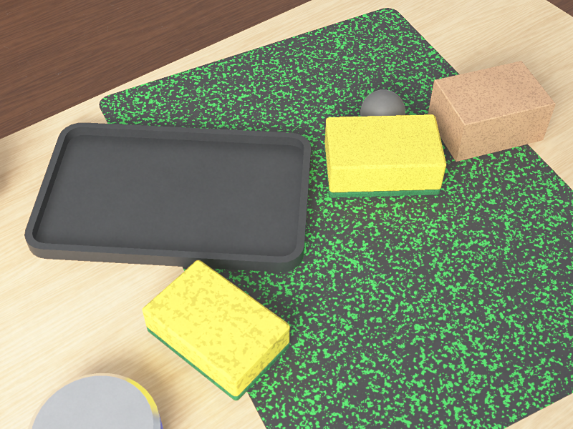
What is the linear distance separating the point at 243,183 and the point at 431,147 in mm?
161

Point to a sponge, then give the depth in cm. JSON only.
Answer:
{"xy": [217, 329], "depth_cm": 55.6}

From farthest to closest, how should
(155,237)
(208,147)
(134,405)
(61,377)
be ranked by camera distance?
(208,147)
(155,237)
(61,377)
(134,405)

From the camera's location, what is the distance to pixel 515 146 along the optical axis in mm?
709

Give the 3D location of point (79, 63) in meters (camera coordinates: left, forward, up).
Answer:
(0.486, 1.871, 0.356)

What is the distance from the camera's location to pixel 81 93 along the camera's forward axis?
1.80 meters

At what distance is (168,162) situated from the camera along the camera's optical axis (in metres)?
0.69

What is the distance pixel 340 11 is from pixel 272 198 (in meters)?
0.27

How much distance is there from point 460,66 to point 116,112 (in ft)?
1.10

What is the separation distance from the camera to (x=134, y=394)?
519 millimetres

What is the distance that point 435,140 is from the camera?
66.4 cm

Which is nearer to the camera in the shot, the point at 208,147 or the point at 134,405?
the point at 134,405

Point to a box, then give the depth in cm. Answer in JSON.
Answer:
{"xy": [490, 110], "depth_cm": 67.5}

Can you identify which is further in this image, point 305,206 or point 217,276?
point 305,206

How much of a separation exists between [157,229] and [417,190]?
0.22 m

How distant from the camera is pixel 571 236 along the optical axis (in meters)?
0.65

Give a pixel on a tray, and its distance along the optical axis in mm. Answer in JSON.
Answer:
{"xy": [173, 197], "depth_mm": 669}

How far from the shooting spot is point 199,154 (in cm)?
70.1

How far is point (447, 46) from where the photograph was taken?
0.80 metres

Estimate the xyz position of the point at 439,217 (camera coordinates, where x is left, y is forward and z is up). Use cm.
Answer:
(-12.7, 65.9, -0.3)
